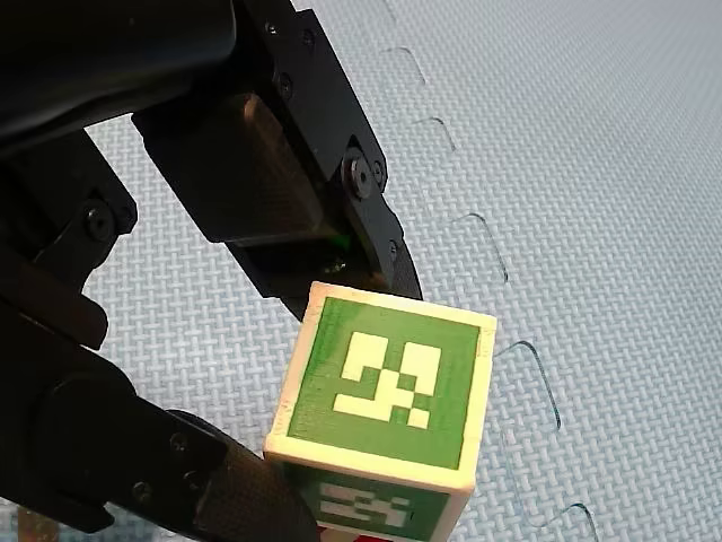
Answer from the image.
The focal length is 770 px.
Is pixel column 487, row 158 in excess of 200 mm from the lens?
yes
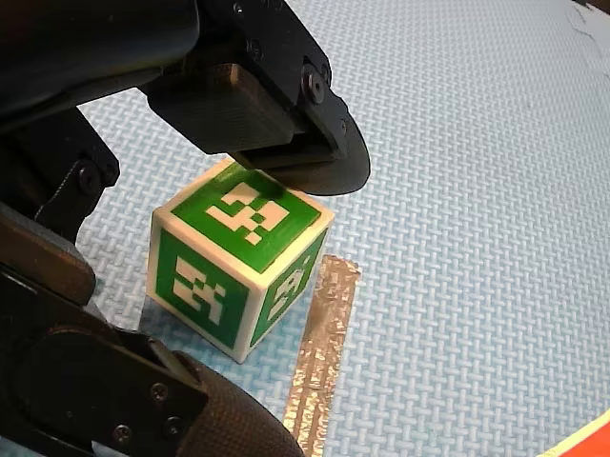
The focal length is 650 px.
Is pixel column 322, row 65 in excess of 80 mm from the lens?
yes
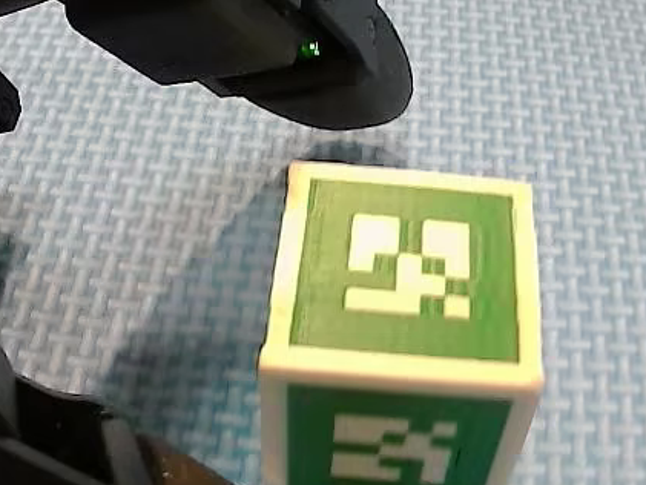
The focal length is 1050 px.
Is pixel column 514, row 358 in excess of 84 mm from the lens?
yes
